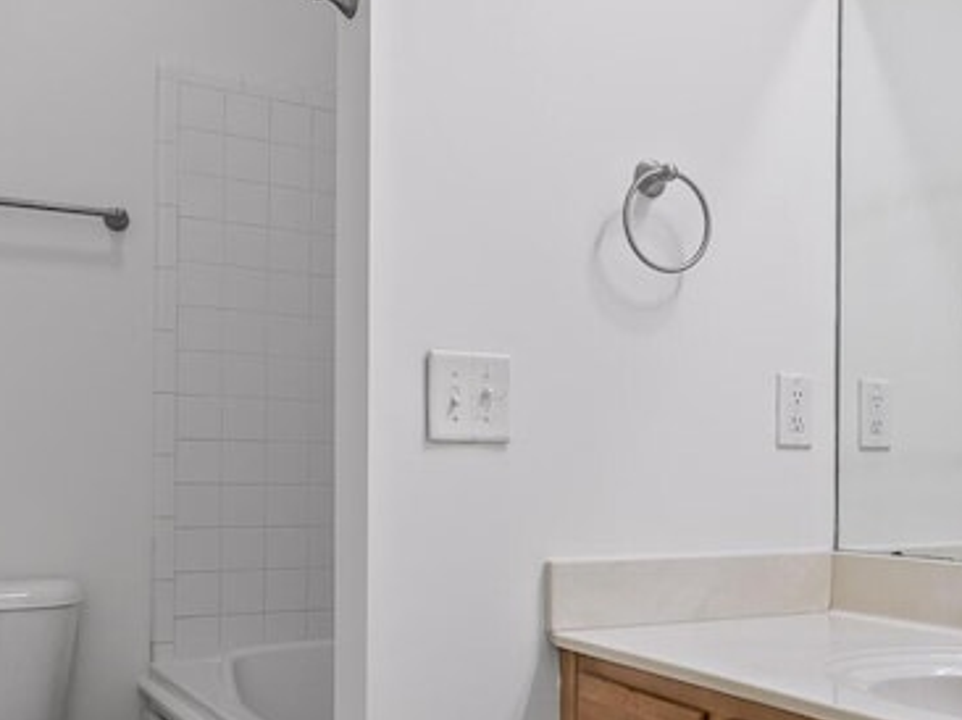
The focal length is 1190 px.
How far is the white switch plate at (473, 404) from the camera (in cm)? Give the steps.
Edge pixels: (467, 352), (467, 446)
Real size ≈ 12.4 cm
Size in the image = 446 - 352 = 94 px
Distance from the camera = focal length * real size / size in the image = 1190 * 12.4 / 94 = 157.0 cm
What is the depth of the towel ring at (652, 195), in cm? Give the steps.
Edge pixels: (666, 161), (666, 280)
Real size ≈ 17.0 cm
Size in the image = 280 - 161 = 119 px
Distance from the camera = focal length * real size / size in the image = 1190 * 17.0 / 119 = 170.0 cm
